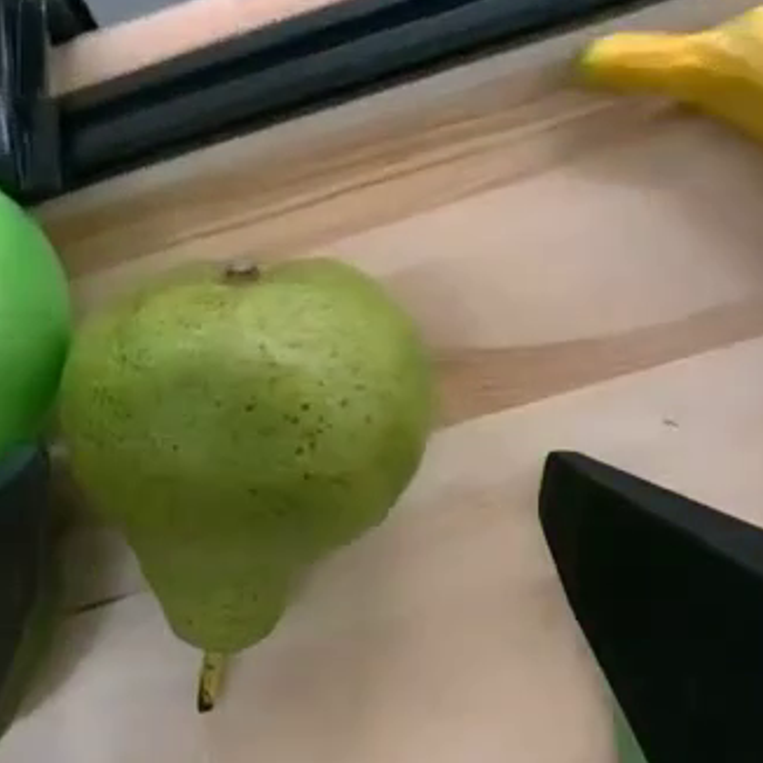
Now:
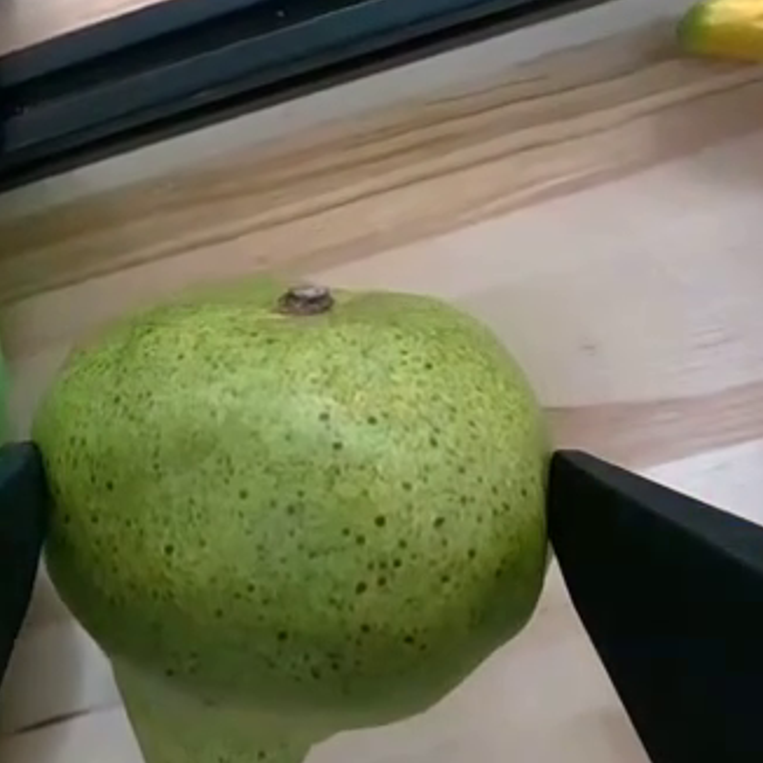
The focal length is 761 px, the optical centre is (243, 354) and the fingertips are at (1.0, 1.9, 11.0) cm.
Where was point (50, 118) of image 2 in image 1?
[105, 136]
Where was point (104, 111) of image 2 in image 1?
[144, 131]
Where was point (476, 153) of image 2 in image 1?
[422, 160]
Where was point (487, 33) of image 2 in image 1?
[425, 73]
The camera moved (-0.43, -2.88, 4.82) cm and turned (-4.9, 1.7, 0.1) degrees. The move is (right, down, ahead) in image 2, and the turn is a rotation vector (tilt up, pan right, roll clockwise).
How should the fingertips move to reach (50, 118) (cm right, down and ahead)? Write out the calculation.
In image 1: (105, 136)
Lens distortion: small
Corrected for the turn = (105, 136) rotated by (4.9, -1.7, -0.1) degrees = (77, 62)
Disparity in y = 62 − 118 = -56 px
Pixels from centre = 62 − 354 = -292 px
Depth = (focal length × move down − pixels from centre × move ahead) ÷ disparity = (761 × (-2.88) − (-292) × 4.82) ÷ (-56) = (-2191.68 − (-1407.44)) ÷ (-56) = -784.24 ÷ (-56) = 14.0 cm
Right of the camera = (x − centre x) × depth ÷ focal length = (50 − 243) × 14.0 ÷ 761 = -3.6 cm
Down from the camera = (y − centre y) × depth ÷ focal length = (118 − 354) × 14.0 ÷ 761 = -4.3 cm
Offset = (right, down, depth) − fingertips = (-3.6, -4.3, 14.0) − (1.0, 1.9, 11.0) = (-4.6, -6.2, 3.0) cm
Is that point where the fingertips would close? no
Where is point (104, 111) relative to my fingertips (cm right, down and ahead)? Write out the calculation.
In image 1: (144, 131)
Lens distortion: small
Corrected for the turn = (144, 131) rotated by (4.9, -1.7, -0.1) degrees = (117, 57)
Disparity in y = 57 − 111 = -54 px
Pixels from centre = 57 − 354 = -297 px
Depth = (focal length × move down − pixels from centre × move ahead) ÷ disparity = (761 × (-2.88) − (-297) × 4.82) ÷ (-54) = (-2191.68 − (-1431.54)) ÷ (-54) = -760.14 ÷ (-54) = 14.1 cm
Right of the camera = (x − centre x) × depth ÷ focal length = (104 − 243) × 14.1 ÷ 761 = -2.6 cm
Down from the camera = (y − centre y) × depth ÷ focal length = (111 − 354) × 14.1 ÷ 761 = -4.5 cm
Offset = (right, down, depth) − fingertips = (-2.6, -4.5, 14.1) − (1.0, 1.9, 11.0) = (-3.6, -6.4, 3.1) cm
Is that point where the fingertips would close? no
